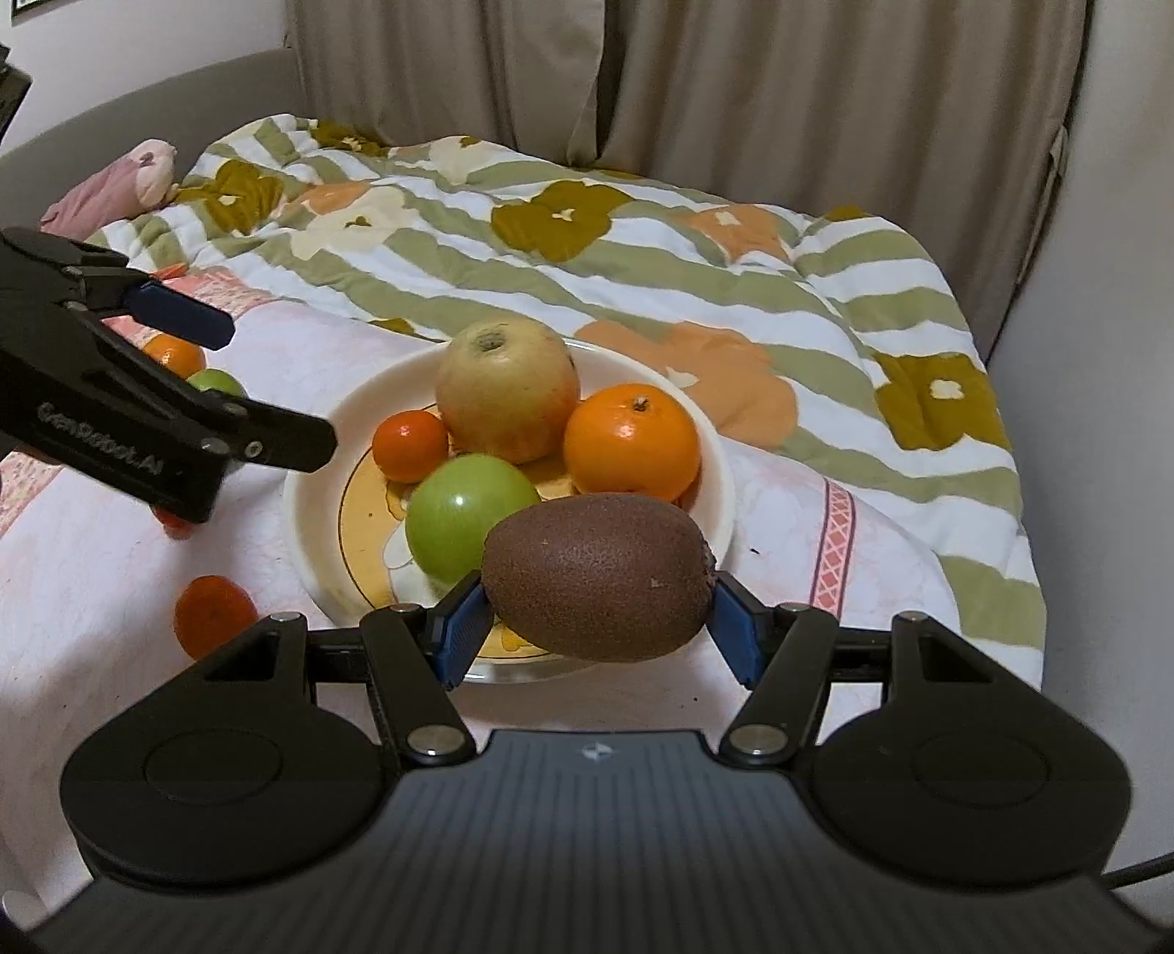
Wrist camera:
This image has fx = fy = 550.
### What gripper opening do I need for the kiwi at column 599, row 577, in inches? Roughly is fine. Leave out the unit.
2

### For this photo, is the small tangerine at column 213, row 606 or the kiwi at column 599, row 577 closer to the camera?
kiwi

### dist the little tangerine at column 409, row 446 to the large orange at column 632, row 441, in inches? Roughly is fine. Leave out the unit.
4

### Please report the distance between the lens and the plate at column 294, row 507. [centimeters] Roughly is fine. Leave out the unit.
21

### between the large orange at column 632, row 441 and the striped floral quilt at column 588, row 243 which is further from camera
striped floral quilt

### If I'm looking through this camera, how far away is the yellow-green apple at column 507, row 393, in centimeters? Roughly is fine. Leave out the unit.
24

